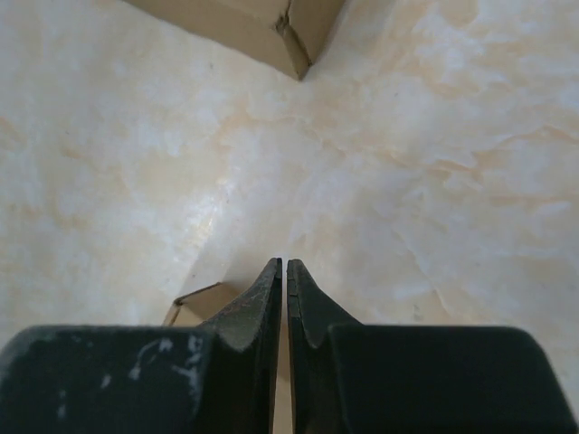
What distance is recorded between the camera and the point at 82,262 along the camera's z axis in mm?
302

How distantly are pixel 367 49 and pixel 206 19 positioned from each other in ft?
0.352

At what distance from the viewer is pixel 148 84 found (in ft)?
0.918

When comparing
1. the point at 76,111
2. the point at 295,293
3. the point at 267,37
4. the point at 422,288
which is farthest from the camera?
the point at 76,111

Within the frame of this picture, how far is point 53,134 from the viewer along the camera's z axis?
307mm

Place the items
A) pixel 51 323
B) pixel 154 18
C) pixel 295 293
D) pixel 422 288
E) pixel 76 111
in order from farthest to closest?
pixel 51 323 → pixel 76 111 → pixel 154 18 → pixel 422 288 → pixel 295 293

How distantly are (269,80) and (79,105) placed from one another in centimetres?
17.1

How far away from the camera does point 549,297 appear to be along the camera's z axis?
0.210 metres

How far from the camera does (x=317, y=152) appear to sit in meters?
0.245

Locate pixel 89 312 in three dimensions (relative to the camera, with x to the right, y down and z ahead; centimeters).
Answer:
(-17.2, 7.9, 30.1)

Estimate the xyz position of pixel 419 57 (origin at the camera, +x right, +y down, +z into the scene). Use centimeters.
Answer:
(8.3, -10.4, 22.6)

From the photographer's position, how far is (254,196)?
0.258m

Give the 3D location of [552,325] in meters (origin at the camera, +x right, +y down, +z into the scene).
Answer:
(0.158, 0.063, 0.210)

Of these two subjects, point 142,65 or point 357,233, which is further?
point 142,65

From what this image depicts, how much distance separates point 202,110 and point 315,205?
113 mm

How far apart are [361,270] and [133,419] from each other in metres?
0.219

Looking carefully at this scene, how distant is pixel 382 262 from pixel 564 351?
0.117 metres

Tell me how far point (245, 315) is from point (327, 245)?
0.164 meters

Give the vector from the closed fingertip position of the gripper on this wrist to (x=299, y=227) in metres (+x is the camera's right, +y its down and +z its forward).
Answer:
(0.011, -0.015, 0.101)

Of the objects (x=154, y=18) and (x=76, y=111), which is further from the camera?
(x=76, y=111)

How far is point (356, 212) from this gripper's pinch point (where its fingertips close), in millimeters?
106

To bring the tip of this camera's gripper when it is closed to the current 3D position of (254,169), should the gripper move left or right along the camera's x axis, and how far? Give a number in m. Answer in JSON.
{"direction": "left", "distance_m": 0.022}

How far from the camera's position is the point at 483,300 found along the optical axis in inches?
8.65

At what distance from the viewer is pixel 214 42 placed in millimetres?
264

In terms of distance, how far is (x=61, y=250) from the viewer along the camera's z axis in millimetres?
308

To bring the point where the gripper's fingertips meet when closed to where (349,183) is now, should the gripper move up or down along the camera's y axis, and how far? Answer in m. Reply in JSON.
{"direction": "up", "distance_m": 0.044}

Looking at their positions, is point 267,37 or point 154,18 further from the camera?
point 154,18
